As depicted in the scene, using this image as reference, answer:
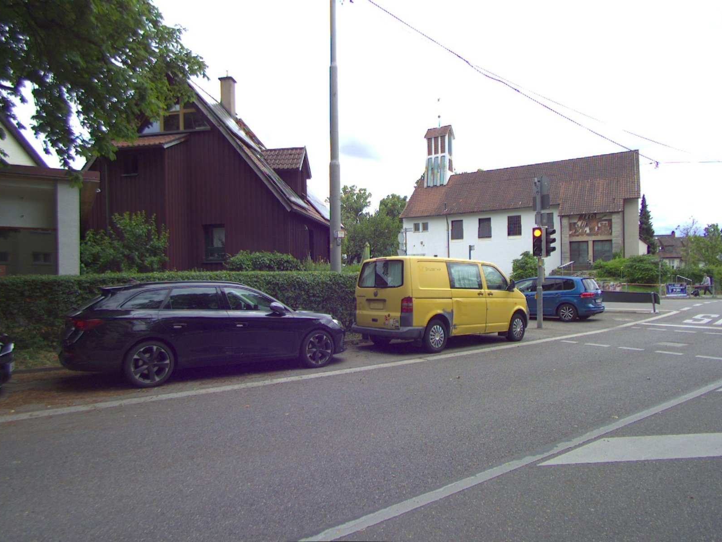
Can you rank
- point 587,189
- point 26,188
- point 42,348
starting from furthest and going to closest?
point 587,189 → point 26,188 → point 42,348

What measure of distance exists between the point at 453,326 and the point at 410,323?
1279 millimetres

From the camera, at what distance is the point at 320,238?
20784 millimetres

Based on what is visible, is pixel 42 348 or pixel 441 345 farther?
pixel 441 345

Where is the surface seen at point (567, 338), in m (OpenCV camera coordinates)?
(4.93, 1.55, 10.82)

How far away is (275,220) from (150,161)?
4712 mm

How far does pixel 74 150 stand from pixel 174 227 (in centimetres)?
764

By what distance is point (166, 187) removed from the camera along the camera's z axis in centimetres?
1537

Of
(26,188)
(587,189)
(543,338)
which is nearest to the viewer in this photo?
(543,338)

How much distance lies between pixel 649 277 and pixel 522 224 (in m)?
16.0

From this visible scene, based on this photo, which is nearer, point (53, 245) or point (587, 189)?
point (53, 245)

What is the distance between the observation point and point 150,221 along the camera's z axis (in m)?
14.3

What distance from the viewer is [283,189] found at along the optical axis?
19146 mm

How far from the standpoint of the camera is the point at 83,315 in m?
5.68

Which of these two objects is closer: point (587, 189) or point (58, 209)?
point (58, 209)

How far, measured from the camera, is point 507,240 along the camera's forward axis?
166ft

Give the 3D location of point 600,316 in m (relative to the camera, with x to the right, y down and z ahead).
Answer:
(8.51, 1.57, 16.14)

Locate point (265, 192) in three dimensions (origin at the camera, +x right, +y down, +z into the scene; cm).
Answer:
(-346, -271, 1594)

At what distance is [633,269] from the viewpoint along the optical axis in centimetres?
3491

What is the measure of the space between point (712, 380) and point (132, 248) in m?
14.6

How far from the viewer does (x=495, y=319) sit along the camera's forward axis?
1068 cm

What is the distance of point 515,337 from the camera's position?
36.7 ft

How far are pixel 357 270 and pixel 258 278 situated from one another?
222 cm
